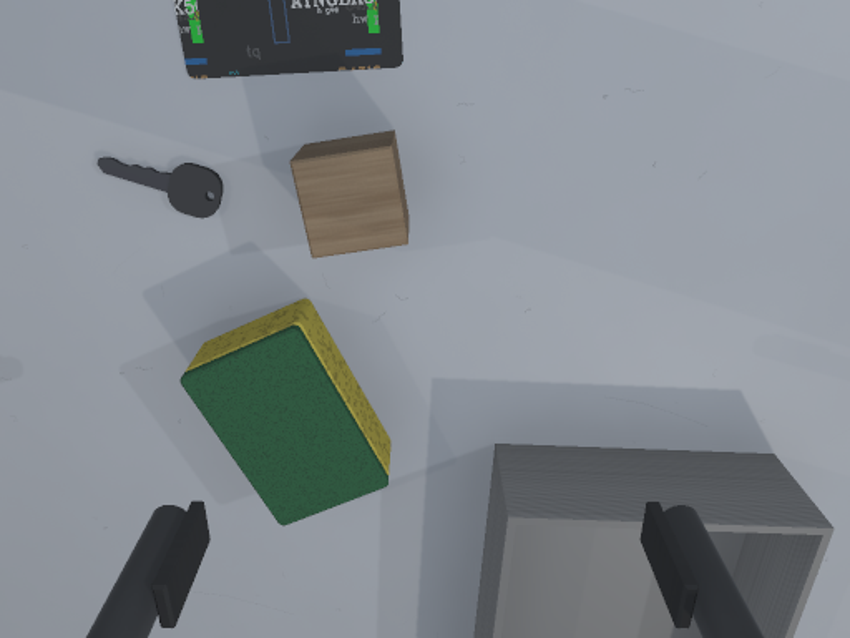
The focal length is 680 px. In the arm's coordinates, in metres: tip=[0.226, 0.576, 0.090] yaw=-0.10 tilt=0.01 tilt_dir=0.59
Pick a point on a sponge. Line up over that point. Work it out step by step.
Sponge: pixel (291, 412)
Spot straight below the gripper: (421, 224)
Error right in the image ≈ -0.056 m
Error up in the image ≈ -0.074 m
Image right, in the arm's axes = (cos(yaw), sin(yaw)) = (cos(-0.10), sin(-0.10)) = (0.995, -0.100)
Image up, in the arm's axes = (-sin(yaw), cos(yaw)) = (0.100, 0.995)
Move = error right * image right + error up * image up = -0.056 * (0.995, -0.100) + (-0.074) * (0.100, 0.995) = (-0.063, -0.068) m
New position = tip + move = (0.226, 0.576) + (-0.063, -0.068) = (0.163, 0.508) m
Length of the move = sqrt((-0.063)^2 + (-0.068)^2) = 0.093 m
Lined up to begin with (within 0.02 m)? 0.093 >= 0.02, so no
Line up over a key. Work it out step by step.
Key: pixel (176, 185)
Spot straight below the gripper: (421, 224)
Error right in the image ≈ -0.102 m
Error up in the image ≈ 0.018 m
Image right, in the arm's axes = (cos(yaw), sin(yaw)) = (cos(-0.10), sin(-0.10)) = (0.995, -0.100)
Image up, in the arm's axes = (-sin(yaw), cos(yaw)) = (0.100, 0.995)
Move = error right * image right + error up * image up = -0.102 * (0.995, -0.100) + 0.018 * (0.100, 0.995) = (-0.100, 0.028) m
New position = tip + move = (0.226, 0.576) + (-0.100, 0.028) = (0.126, 0.604) m
Length of the move = sqrt((-0.100)^2 + 0.028^2) = 0.104 m
Lined up to begin with (within 0.02 m)? 0.104 >= 0.02, so no
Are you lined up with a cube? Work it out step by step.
Cube: pixel (351, 195)
Spot straight below the gripper: (421, 224)
Error right in the image ≈ -0.026 m
Error up in the image ≈ 0.021 m
Image right, in the arm's axes = (cos(yaw), sin(yaw)) = (cos(-0.10), sin(-0.10)) = (0.995, -0.100)
Image up, in the arm's axes = (-sin(yaw), cos(yaw)) = (0.100, 0.995)
Move = error right * image right + error up * image up = -0.026 * (0.995, -0.100) + 0.021 * (0.100, 0.995) = (-0.024, 0.023) m
New position = tip + move = (0.226, 0.576) + (-0.024, 0.023) = (0.202, 0.599) m
Length of the move = sqrt((-0.024)^2 + 0.023^2) = 0.033 m
Lined up (within 0.02 m)? 0.033 >= 0.02, so no
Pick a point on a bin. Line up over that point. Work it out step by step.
Bin: pixel (613, 562)
Spot straight below the gripper: (421, 224)
Error right in the image ≈ 0.106 m
Error up in the image ≈ -0.191 m
Image right, in the arm's axes = (cos(yaw), sin(yaw)) = (cos(-0.10), sin(-0.10)) = (0.995, -0.100)
Image up, in the arm's axes = (-sin(yaw), cos(yaw)) = (0.100, 0.995)
Move = error right * image right + error up * image up = 0.106 * (0.995, -0.100) + (-0.191) * (0.100, 0.995) = (0.086, -0.201) m
New position = tip + move = (0.226, 0.576) + (0.086, -0.201) = (0.312, 0.375) m
Length of the move = sqrt(0.086^2 + (-0.201)^2) = 0.219 m
Lined up to begin with (within 0.02 m)? 0.219 >= 0.02, so no
